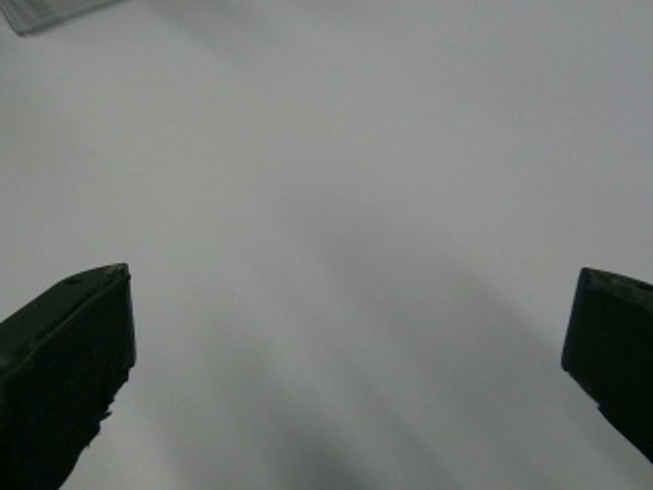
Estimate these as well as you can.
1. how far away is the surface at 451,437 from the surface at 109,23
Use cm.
Somewhere around 31.6 cm.
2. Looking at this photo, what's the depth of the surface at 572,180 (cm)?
The depth is 19.9 cm.
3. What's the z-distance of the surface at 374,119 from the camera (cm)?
22.5 cm or so.
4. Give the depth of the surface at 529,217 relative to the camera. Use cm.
I'd say 18.7 cm.
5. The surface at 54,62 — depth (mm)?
Looks like 263 mm.
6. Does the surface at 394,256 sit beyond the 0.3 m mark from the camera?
Nope
